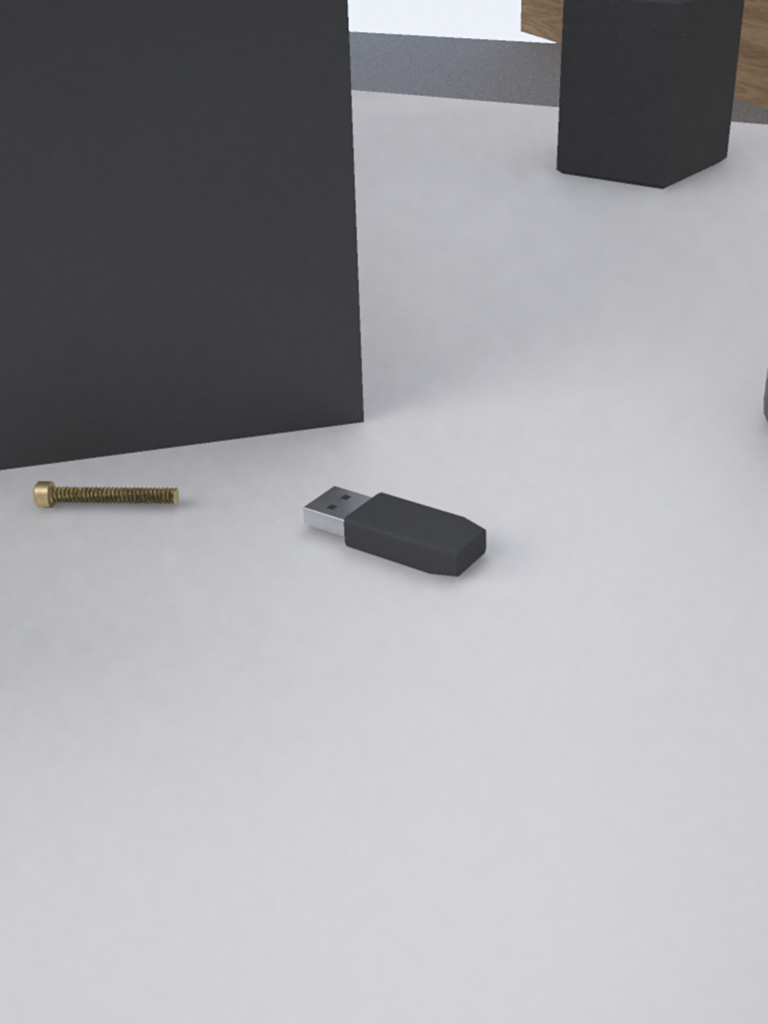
Measured in 3D, the distance from the plug at <399, 530> to the point at <381, 459> is 48 mm.
From where the picture was taken, the bolt at <100, 494> is about 280 mm away.
The camera sees the plug at <399, 530> at a depth of 255 mm.
In terms of distance to the camera, between the point at <146, 604> and the point at <232, 290> the larger belongs to the point at <232, 290>.
The distance from the camera to the point at <741, 116> comes out to 3467 mm.
From where the picture was taken, the point at <332, 495> is about 272 mm away.
